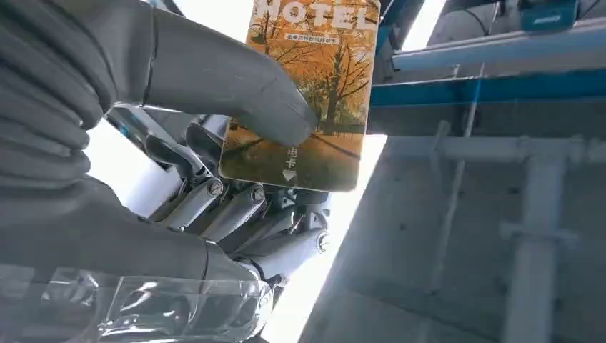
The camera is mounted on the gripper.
The estimated depth of the surface at (441, 54) from the camera is 2.54 metres.
Measured in 3D, the distance from the surface at (554, 225) to the surface at (536, 163) is 0.42 metres.
How much farther the surface at (401, 57) is than the surface at (536, 163) from the camera: 0.73 metres.
Measured from the camera, the surface at (551, 18) is 1.96 metres away.
